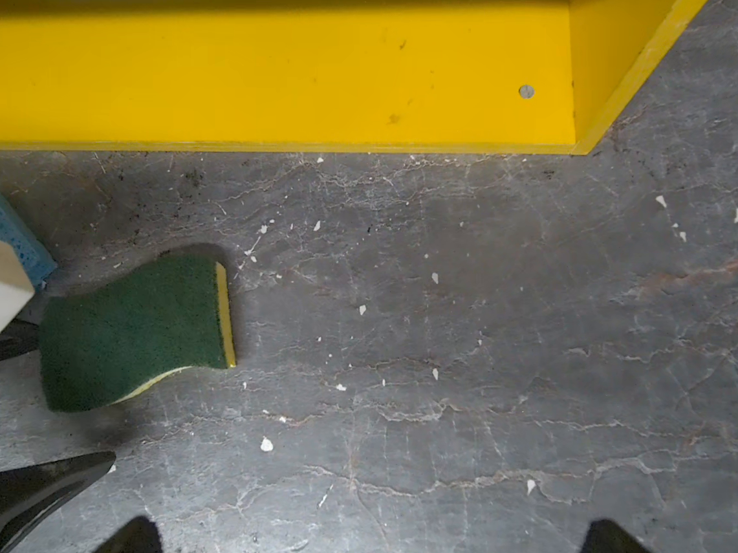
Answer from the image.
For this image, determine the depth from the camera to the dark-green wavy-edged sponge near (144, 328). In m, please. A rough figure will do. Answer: 0.26 m, roughly.
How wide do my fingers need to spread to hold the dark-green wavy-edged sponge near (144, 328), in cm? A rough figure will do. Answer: Around 7 cm across.
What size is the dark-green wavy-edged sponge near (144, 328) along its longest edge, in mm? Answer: 116 mm.
